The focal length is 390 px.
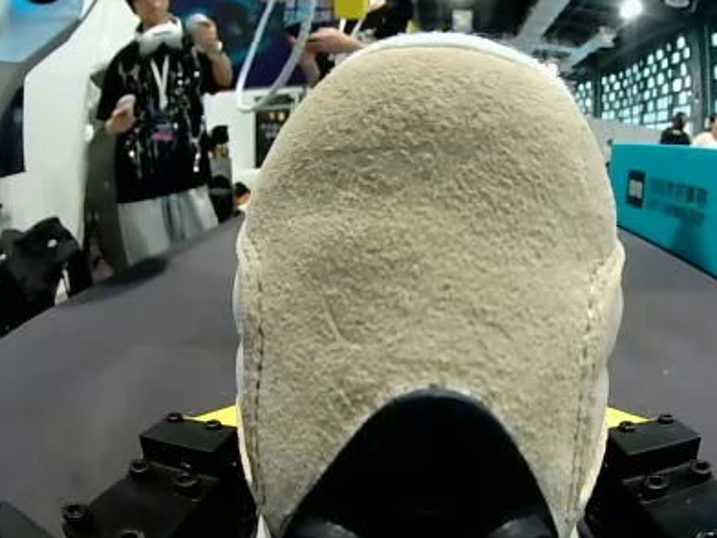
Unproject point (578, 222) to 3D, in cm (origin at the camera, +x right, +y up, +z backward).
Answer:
(3.7, 0.8, -5.7)

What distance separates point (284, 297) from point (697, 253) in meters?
0.46

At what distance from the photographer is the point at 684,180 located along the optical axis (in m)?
0.33

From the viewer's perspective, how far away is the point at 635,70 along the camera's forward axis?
182.79 inches

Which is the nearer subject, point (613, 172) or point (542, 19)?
point (613, 172)

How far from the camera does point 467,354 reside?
5.4 centimetres

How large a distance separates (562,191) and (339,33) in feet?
4.52

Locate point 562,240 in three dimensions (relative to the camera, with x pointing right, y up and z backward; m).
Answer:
(0.033, 0.005, -0.056)

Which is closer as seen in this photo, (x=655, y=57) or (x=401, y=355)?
(x=401, y=355)

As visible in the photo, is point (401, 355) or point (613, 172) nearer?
point (401, 355)

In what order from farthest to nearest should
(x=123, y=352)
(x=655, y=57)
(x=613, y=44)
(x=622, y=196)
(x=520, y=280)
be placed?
(x=613, y=44), (x=655, y=57), (x=622, y=196), (x=123, y=352), (x=520, y=280)

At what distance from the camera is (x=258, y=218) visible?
0.226 feet

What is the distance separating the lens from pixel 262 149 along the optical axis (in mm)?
4880

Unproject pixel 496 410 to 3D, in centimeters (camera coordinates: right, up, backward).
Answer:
(2.0, -2.1, -5.2)

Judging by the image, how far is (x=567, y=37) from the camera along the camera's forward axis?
5.17m

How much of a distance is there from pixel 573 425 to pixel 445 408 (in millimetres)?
24

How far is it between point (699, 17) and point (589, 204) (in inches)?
271.28

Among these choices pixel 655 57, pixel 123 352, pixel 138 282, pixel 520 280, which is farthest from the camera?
pixel 655 57

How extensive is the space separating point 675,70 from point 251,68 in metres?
6.28

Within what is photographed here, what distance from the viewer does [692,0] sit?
9.073 ft

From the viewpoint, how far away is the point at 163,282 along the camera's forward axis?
327 millimetres

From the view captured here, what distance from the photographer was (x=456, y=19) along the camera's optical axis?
529.6 centimetres

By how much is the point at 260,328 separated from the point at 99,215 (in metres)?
3.04
